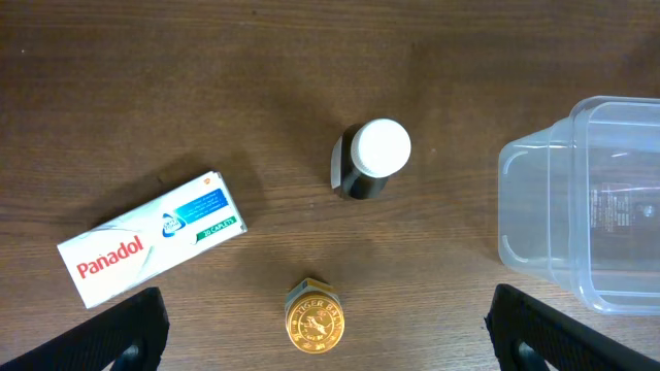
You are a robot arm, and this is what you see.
Aligning with the white cap @ (382, 140). Lateral correction? Vertical correction?
A. left 2.8 cm / up 1.6 cm
B. right 2.8 cm / up 1.6 cm
B
In the left-right direction, how far is the box @ (189, 221) from the fingers?
A. right 10.2 cm
B. left 10.2 cm
B
From the wrist camera, does the container @ (581, 169) show up left or right of the gripper?
A. right
B. left
A
Quick one: gripper-relative move to the gold-lidded jar @ (312, 308), all three components?
A. left 1.2 cm / down 10.1 cm / forward 9.5 cm
B. left 1.2 cm / up 10.1 cm / forward 9.5 cm
A
Estimate the distance between the camera and the white cap @ (382, 140).
A. 32.2 cm
B. 17.8 cm
C. 9.8 cm
B
How much further along its pointing direction must the tool tip go to reach the level of the box @ (189, 221)?
A. 42.7 cm
B. 13.5 cm
C. 24.0 cm
B
